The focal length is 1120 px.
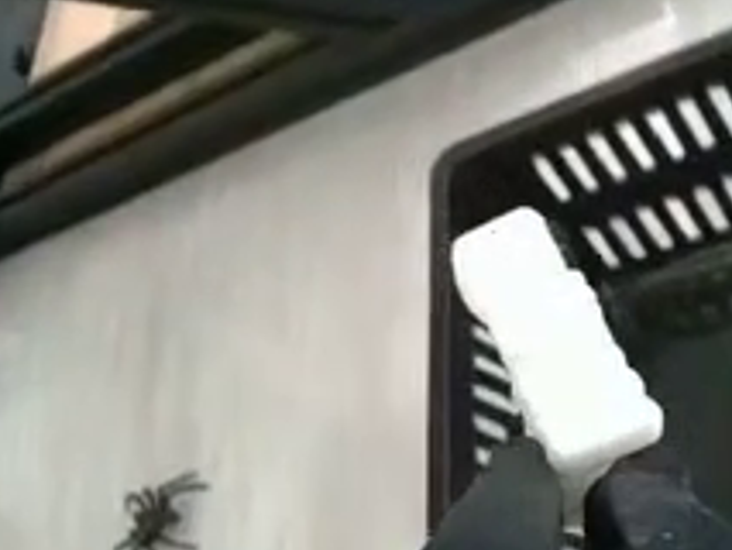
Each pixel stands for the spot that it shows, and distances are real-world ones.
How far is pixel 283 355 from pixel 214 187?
0.087m

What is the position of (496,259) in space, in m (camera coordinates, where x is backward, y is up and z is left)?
(-0.118, 0.002, -0.014)

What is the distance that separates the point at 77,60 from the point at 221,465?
0.634ft

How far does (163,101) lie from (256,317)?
10.5 centimetres

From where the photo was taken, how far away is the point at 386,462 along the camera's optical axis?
289 mm

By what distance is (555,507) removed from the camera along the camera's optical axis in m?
0.089

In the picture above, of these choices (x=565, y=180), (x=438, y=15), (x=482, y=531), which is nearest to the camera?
(x=482, y=531)

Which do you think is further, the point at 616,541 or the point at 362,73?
the point at 362,73

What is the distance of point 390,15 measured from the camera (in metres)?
0.336

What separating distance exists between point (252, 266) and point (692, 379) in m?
0.166

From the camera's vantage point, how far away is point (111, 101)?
0.434m

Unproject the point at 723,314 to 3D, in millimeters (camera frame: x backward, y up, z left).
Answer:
(-241, -9, -79)

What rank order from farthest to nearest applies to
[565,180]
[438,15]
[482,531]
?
[438,15] > [565,180] > [482,531]

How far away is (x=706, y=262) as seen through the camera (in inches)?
9.76

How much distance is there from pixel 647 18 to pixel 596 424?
228mm

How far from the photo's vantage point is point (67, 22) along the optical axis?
0.506m

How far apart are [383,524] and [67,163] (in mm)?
218

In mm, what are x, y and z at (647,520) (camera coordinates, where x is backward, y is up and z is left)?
(-86, -19, -22)

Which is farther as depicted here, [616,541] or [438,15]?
[438,15]

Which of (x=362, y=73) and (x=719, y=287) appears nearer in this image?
(x=719, y=287)

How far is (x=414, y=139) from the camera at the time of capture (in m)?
0.343

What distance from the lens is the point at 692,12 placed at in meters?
0.297

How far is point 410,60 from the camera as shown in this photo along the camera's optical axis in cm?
35.0
